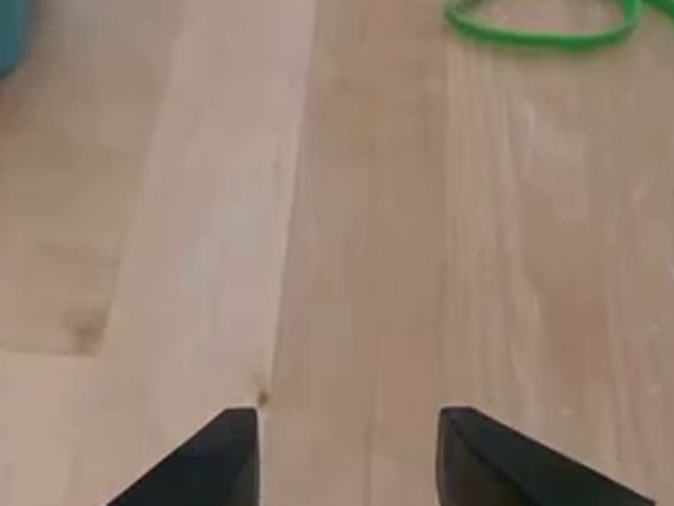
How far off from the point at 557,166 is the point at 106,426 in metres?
0.16

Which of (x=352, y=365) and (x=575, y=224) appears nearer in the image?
(x=352, y=365)

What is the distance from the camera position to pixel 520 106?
11.65 inches

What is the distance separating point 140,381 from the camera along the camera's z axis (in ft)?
0.73

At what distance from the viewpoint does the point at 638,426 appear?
0.23 m

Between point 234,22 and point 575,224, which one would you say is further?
point 234,22

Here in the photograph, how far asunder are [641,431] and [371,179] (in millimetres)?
108

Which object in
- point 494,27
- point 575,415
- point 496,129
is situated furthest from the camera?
point 494,27

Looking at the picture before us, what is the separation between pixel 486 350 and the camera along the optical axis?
0.24 m

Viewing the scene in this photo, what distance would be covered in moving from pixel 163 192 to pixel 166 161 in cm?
1.2

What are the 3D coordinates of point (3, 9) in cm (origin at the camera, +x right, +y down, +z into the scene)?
(-10.1, -7.4, 25.5)

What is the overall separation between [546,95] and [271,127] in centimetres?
9.6

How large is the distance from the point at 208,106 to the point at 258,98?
17 millimetres

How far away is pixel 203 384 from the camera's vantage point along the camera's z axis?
22.3 cm

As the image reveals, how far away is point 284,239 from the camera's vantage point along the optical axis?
9.96 inches

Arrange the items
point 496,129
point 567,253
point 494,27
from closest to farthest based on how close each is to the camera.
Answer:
point 567,253 < point 496,129 < point 494,27

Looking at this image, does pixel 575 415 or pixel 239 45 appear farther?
pixel 239 45

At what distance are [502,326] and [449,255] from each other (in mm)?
27

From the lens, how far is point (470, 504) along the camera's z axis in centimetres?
9.4

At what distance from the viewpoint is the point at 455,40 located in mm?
311

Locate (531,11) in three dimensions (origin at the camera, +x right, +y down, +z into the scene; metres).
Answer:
(0.070, -0.088, 0.324)

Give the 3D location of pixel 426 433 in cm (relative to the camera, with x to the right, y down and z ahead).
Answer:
(2.3, 4.8, 22.3)

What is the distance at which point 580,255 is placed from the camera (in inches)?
10.33
